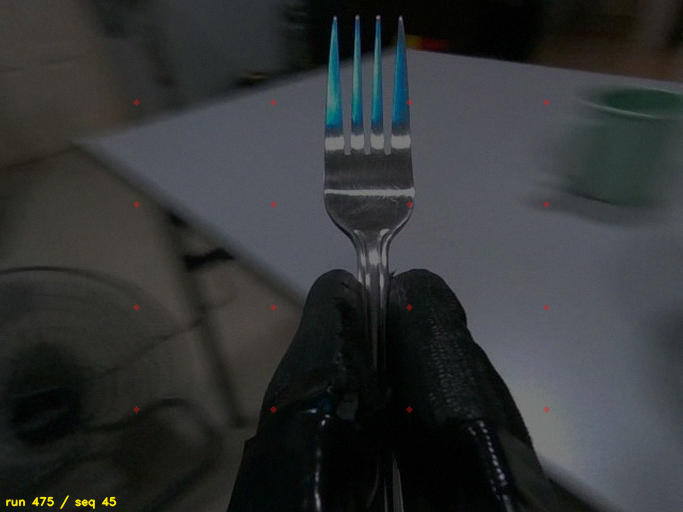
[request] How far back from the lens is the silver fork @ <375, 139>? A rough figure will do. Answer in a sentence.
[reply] The distance from the camera to the silver fork @ <375, 139> is 5 inches.
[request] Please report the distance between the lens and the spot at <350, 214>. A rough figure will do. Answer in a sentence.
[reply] The picture puts the spot at <350, 214> at a depth of 5 inches.
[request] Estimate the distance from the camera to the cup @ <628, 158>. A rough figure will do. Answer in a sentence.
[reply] The camera is separated from the cup @ <628, 158> by 14 inches.
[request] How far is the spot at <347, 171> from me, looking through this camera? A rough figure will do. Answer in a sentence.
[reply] The spot at <347, 171> sits 5 inches from the camera.
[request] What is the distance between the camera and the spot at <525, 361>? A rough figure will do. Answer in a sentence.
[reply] In camera coordinates, the spot at <525, 361> has a depth of 10 inches.
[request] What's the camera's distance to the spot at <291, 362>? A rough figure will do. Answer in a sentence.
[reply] Looking through the camera, the spot at <291, 362> is about 3 inches away.
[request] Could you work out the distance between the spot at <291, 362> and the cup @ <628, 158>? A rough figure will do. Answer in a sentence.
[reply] distance from the spot at <291, 362> to the cup @ <628, 158> is roughly 15 inches
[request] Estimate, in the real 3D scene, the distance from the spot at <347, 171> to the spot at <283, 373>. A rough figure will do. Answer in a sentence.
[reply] The actual distance between the spot at <347, 171> and the spot at <283, 373> is close to 3 inches.
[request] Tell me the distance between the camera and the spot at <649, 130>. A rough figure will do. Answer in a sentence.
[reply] The estimated depth of the spot at <649, 130> from the camera is 13 inches.
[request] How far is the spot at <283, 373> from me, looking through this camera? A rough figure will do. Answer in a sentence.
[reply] In camera coordinates, the spot at <283, 373> has a depth of 3 inches.
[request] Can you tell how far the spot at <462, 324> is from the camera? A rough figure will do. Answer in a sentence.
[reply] Measured from the camera, the spot at <462, 324> is 3 inches away.
